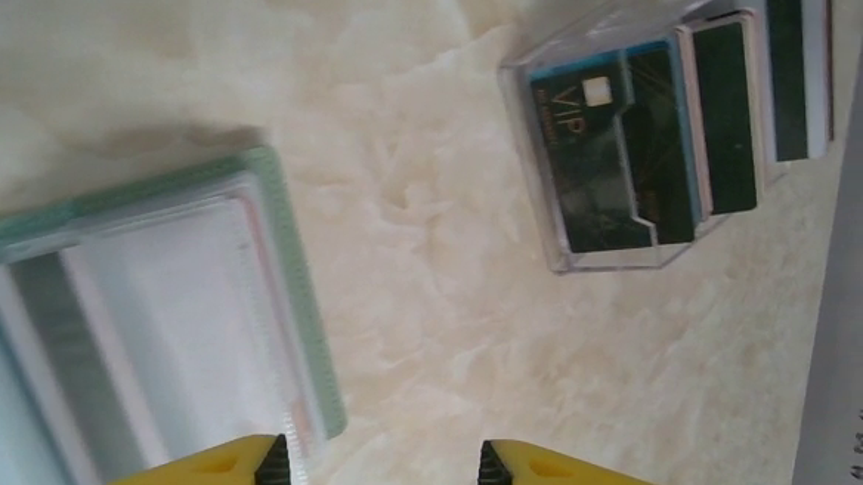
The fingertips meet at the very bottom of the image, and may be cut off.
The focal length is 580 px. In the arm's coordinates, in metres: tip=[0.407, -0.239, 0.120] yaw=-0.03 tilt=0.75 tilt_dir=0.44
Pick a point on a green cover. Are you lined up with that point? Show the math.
Green cover: pixel (260, 160)
Going straight down, the gripper lands at: (183, 341)
Error right in the image ~ 0.033 m
Error up in the image ~ 0.050 m
Image right, in the arm's axes = (cos(yaw), sin(yaw)) = (cos(-0.03), sin(-0.03)) = (1.000, -0.030)
Image up, in the arm's axes = (-sin(yaw), cos(yaw)) = (0.030, 1.000)
Move = error right * image right + error up * image up = 0.033 * (1.000, -0.030) + 0.050 * (0.030, 1.000) = (0.035, 0.049) m
Goal = tip + move = (0.407, -0.239) + (0.035, 0.049) = (0.442, -0.190) m
Distance to move = sqrt(0.035**2 + 0.049**2) = 0.060 m
Lined up (within 0.02 m)? 0.060 >= 0.02, so no
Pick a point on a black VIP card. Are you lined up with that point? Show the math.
Black VIP card: pixel (720, 45)
Going straight down, the gripper lands at: (183, 341)
Error right in the image ~ 0.201 m
Error up in the image ~ 0.098 m
Image right, in the arm's axes = (cos(yaw), sin(yaw)) = (cos(-0.03), sin(-0.03)) = (1.000, -0.030)
Image up, in the arm's axes = (-sin(yaw), cos(yaw)) = (0.030, 1.000)
Move = error right * image right + error up * image up = 0.201 * (1.000, -0.030) + 0.098 * (0.030, 1.000) = (0.204, 0.092) m
Goal = tip + move = (0.407, -0.239) + (0.204, 0.092) = (0.611, -0.147) m
Distance to move = sqrt(0.204**2 + 0.092**2) = 0.224 m
Lined up (within 0.02 m)? 0.224 >= 0.02, so no
